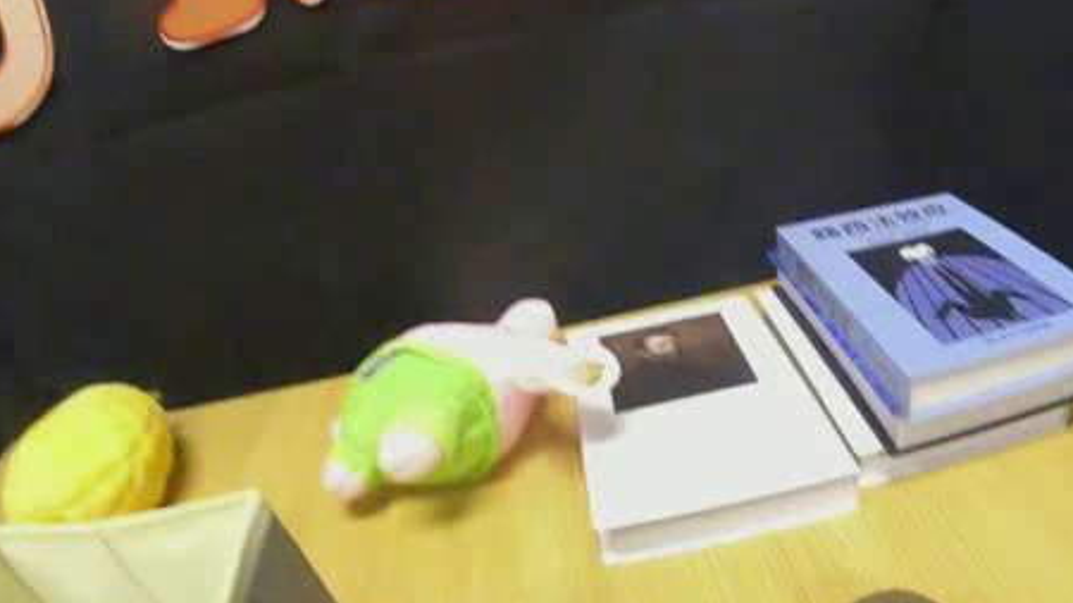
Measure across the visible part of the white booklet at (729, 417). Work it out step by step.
True size ≈ 15.8 cm
Endpoints: (582, 450), (818, 398)
Size in the image = sqrt((818 - 582)^2 + (450 - 398)^2) = 242 px
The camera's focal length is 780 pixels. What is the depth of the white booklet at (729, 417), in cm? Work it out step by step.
Depth = focal length * true size / size in the image = 780 * 15.8 / 242 = 50.9 cm
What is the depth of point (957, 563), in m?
0.368
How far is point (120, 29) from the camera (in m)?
0.657
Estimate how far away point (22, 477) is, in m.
0.536
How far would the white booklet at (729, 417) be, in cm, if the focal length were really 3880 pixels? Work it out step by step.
Depth = focal length * true size / size in the image = 3880 * 15.8 / 242 = 253.3 cm
